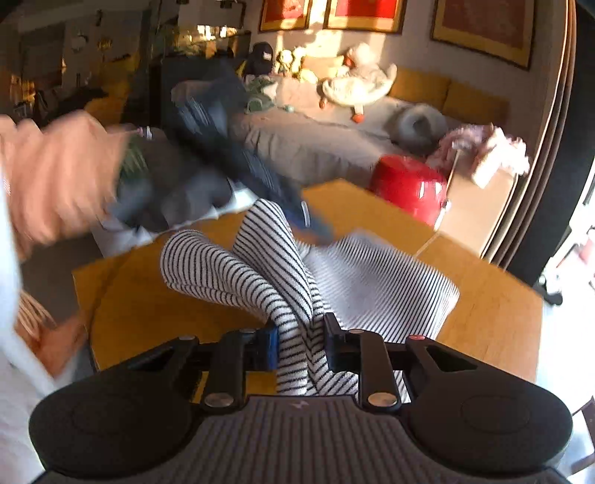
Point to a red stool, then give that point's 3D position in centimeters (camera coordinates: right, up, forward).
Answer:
(409, 185), at (31.1, 19.3, 74.1)

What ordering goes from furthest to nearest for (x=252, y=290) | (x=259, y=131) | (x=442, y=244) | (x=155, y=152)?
(x=259, y=131) > (x=442, y=244) > (x=155, y=152) > (x=252, y=290)

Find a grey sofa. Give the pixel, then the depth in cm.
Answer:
[316, 141], 130.5 cm

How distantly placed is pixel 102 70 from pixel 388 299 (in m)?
3.073

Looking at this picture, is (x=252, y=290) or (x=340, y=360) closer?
(x=340, y=360)

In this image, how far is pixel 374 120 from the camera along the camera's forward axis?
1.570 metres

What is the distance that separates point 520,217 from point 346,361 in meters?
1.183

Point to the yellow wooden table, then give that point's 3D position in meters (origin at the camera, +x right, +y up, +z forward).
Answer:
[490, 319], at (0.287, -0.101, 0.341)

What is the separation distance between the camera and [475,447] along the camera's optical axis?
37 millimetres

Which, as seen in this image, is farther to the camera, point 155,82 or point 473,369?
point 155,82

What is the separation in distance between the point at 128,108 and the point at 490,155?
2823 millimetres

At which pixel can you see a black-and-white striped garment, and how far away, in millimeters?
(372, 275), 329 millimeters

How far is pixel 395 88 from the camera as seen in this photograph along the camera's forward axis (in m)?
1.522

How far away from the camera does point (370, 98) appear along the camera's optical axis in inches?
60.51

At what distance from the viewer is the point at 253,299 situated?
0.427 ft

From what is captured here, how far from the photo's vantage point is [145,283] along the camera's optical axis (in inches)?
12.28

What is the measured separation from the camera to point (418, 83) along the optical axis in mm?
1421

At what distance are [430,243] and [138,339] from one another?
49.2 cm

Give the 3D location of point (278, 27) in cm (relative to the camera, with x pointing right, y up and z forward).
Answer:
(-22.1, 216.9, 201.9)

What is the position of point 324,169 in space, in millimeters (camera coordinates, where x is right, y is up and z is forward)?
(109, 390, 1265)

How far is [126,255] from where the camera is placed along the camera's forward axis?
346 mm
